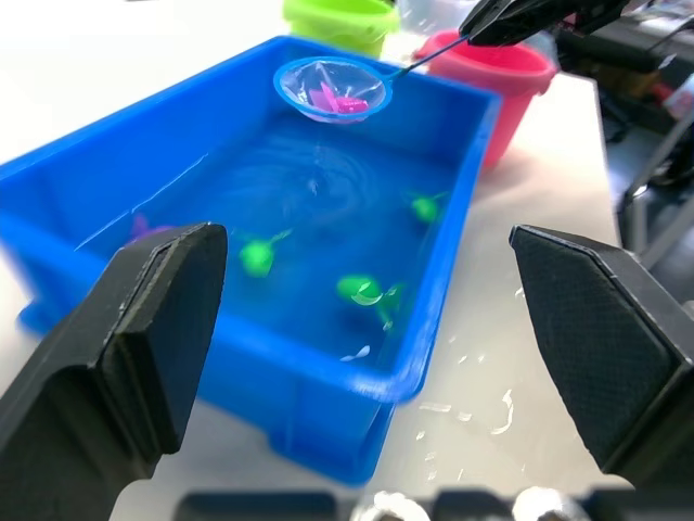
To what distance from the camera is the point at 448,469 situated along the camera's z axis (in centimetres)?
18.7

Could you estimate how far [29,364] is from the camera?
2.13 inches

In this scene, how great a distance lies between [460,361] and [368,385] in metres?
0.107

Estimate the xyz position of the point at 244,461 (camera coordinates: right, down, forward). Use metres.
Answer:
(-0.041, 0.083, 0.176)

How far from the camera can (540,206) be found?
37.1 centimetres

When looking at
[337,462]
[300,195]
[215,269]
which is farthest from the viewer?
[300,195]

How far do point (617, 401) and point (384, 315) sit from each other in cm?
16.4

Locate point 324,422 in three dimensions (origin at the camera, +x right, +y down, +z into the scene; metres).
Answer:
(-0.007, 0.059, 0.157)

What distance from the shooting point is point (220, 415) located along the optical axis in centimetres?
18.6

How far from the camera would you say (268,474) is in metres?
0.174

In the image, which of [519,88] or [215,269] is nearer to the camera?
[215,269]

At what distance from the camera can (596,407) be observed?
0.226ft

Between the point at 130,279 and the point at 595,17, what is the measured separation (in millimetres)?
354

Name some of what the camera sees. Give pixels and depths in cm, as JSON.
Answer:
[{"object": "pink bucket", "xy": [510, 81], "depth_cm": 33.3}]

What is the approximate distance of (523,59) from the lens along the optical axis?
385mm

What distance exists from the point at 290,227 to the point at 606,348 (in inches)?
8.76

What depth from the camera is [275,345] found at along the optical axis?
0.451ft

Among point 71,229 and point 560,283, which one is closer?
point 560,283
